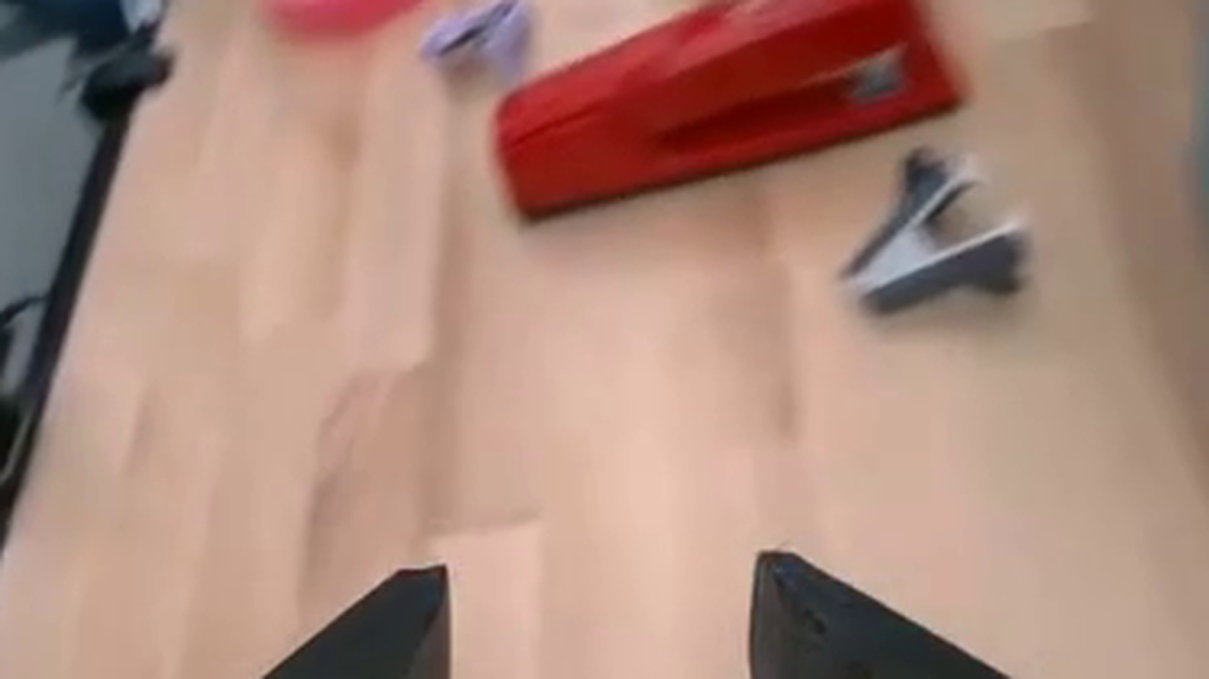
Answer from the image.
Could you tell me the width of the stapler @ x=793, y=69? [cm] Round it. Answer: Maybe 6 cm.
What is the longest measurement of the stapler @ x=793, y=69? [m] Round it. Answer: I'd put the stapler @ x=793, y=69 at 0.17 m.
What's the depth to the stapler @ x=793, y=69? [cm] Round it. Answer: It's 39 cm away.
